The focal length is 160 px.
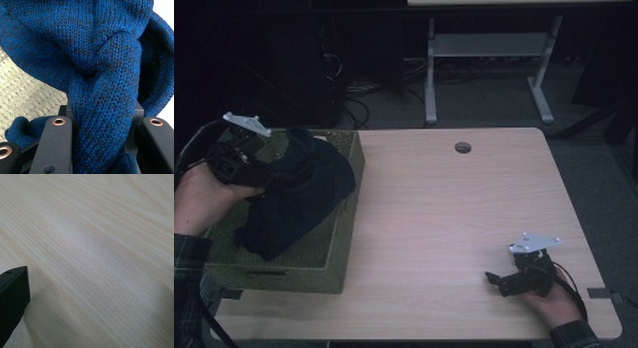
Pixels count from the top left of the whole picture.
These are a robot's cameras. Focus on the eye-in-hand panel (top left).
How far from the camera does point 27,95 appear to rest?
0.333 meters

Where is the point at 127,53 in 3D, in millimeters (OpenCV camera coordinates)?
(19, -16, 76)

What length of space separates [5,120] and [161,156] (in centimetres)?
32.8

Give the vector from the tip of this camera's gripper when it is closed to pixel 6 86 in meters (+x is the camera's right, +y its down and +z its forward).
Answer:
(-0.183, -0.010, 0.224)

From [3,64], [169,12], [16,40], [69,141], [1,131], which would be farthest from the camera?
[169,12]

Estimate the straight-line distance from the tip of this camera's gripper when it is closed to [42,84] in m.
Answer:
0.252

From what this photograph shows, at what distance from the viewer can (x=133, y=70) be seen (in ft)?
0.246

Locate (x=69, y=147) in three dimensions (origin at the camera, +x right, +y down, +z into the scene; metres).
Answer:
(-0.007, 0.022, 0.058)

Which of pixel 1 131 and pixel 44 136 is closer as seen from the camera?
pixel 44 136

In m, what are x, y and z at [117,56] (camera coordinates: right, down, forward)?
(0.015, -0.014, 0.075)

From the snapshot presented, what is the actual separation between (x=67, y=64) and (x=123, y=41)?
0.128 feet

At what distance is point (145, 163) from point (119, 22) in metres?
0.069

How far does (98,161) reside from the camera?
6.9cm

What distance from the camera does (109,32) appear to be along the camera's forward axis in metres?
0.079

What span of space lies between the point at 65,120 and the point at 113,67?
3.5 centimetres

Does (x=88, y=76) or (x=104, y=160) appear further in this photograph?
(x=88, y=76)

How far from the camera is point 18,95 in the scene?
332mm

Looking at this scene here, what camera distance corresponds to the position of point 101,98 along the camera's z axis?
0.073 m

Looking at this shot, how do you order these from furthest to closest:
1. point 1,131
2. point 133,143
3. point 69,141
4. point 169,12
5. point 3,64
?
1. point 169,12
2. point 3,64
3. point 1,131
4. point 133,143
5. point 69,141

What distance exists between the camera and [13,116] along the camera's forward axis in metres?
0.320

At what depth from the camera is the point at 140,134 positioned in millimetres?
76

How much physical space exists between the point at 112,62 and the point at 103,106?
0.86 inches

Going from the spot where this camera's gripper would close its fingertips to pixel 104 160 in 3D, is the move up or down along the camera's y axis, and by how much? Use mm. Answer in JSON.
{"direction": "down", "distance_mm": 25}

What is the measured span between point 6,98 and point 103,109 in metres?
0.314

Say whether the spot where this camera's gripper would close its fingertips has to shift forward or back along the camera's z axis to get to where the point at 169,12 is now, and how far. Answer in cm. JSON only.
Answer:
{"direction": "forward", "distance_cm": 30.7}

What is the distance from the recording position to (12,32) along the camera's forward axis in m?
0.104
